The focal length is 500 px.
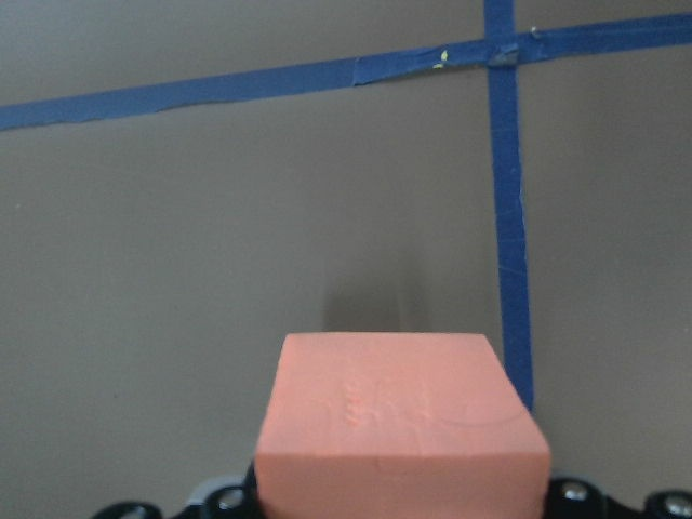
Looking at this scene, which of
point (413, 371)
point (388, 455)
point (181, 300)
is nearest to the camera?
point (388, 455)

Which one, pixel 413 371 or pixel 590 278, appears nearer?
pixel 413 371

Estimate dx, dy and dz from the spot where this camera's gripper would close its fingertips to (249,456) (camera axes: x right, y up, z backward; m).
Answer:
(-0.051, -0.019, -0.037)

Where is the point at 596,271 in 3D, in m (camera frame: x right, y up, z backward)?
(0.088, -0.004, -0.177)

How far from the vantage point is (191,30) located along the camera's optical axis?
17.9cm

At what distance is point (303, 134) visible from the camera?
0.590 ft

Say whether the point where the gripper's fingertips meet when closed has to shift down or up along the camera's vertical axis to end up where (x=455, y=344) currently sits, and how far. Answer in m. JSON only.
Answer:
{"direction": "up", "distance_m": 0.032}

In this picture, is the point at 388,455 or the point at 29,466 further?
the point at 29,466

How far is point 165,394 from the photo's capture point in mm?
197

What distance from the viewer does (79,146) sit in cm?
18.8

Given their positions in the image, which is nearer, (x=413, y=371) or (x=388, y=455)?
(x=388, y=455)

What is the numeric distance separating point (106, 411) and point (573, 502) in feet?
0.568

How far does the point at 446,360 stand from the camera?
5.81 inches

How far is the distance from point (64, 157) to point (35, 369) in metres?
0.086

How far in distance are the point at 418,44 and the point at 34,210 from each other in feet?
0.514

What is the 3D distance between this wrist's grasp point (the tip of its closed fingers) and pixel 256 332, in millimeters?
64

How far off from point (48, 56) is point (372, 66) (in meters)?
0.120

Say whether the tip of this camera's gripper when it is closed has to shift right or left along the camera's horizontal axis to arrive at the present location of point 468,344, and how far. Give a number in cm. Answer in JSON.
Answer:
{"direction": "right", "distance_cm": 2.6}

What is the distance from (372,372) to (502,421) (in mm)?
36

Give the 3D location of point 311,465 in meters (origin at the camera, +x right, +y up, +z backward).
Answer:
(-0.008, -0.044, -0.108)

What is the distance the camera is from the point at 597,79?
0.169 metres

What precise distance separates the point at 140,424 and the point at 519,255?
160 millimetres

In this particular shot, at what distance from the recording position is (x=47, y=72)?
0.185 metres

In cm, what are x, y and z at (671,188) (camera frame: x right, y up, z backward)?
(11.1, 2.5, -17.1)

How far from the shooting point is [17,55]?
186 millimetres

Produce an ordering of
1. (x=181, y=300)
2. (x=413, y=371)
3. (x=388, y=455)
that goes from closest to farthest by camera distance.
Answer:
(x=388, y=455) → (x=413, y=371) → (x=181, y=300)

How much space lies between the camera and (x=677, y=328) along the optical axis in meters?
0.176
